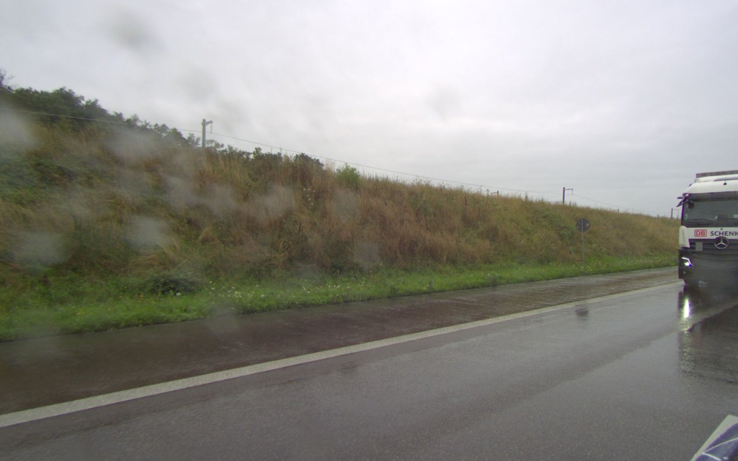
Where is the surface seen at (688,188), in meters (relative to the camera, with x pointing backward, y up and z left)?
(-15.15, 1.39, -10.97)

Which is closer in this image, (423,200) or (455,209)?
(423,200)

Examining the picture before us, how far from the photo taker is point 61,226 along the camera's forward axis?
428 inches

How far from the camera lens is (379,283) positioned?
11.9 metres

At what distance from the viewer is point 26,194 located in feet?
36.2

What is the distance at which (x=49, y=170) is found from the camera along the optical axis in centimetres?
1194

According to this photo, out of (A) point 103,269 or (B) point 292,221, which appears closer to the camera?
(A) point 103,269

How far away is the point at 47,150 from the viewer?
1250cm

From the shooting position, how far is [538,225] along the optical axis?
27.6m

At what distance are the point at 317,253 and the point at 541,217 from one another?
2016cm

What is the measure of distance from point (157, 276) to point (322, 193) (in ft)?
30.1

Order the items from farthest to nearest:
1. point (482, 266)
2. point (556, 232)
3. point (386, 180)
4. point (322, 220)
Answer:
point (556, 232), point (386, 180), point (482, 266), point (322, 220)

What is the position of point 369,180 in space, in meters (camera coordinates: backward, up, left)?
(-21.84, 2.39, -0.01)

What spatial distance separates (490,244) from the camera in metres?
20.5

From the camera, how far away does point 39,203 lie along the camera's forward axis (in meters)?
11.0

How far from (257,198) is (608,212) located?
36.1 meters

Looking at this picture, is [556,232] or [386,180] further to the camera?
[556,232]

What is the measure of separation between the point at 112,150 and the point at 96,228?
17.6 ft

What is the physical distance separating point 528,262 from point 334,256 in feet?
37.6

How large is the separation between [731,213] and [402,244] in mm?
10708

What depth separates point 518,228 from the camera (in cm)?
2556

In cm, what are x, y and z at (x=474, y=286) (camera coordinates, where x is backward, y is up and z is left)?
(-1387, -172, -334)

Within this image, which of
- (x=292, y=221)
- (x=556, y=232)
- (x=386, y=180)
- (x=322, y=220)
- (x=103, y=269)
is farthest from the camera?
(x=556, y=232)
